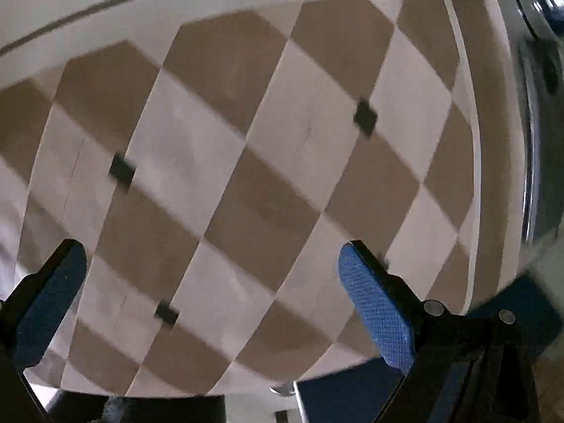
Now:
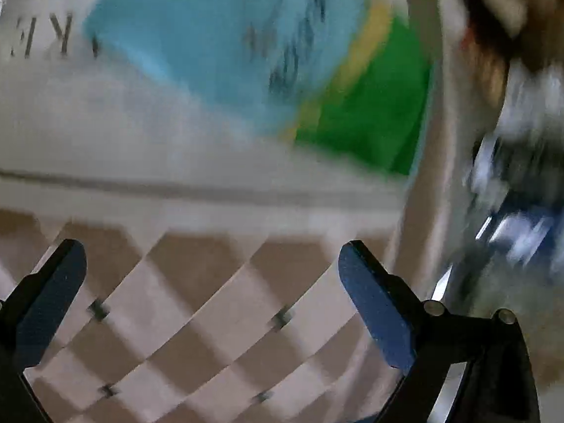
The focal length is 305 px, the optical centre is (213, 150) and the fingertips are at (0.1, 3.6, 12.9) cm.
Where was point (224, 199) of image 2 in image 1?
out of view
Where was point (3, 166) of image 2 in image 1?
out of view
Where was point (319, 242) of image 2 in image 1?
out of view
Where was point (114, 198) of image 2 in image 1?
[111, 11]
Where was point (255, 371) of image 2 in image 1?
[356, 222]
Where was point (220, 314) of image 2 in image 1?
[282, 123]
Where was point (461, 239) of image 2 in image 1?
[519, 9]
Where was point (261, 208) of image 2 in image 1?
out of view
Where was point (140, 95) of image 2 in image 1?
out of view
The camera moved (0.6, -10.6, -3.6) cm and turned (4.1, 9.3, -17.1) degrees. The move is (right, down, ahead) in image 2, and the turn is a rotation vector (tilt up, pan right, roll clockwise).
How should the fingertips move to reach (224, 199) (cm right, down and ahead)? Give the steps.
Same point in image 1: out of view, so can't triangulate
Depth by eye ~ 18.1 cm
Right of the camera = (x - centre x) * depth / focal length = (224 - 213) * 18.1 / 305 = 0.7 cm
Down from the camera = (y - centre y) * depth / focal length = (199 - 150) * 18.1 / 305 = 2.9 cm
Offset = (right, down, depth) - fingertips = (0.7, 2.9, 18.1) - (0.1, 3.6, 12.9) = (0.6, -0.7, 5.2) cm
If I closed now, would that point be between the fingertips? no
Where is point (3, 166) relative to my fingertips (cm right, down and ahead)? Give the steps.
Same point in image 1: out of view, so can't triangulate
Depth by eye ~ 16.5 cm
Right of the camera ~ -13.8 cm
Down from the camera ~ 1.0 cm
Offset = (right, down, depth) - fingertips = (-13.8, 1.0, 16.5) - (0.1, 3.6, 12.9) = (-13.9, -2.6, 3.6) cm
If I closed now, would that point be between the fingertips? no
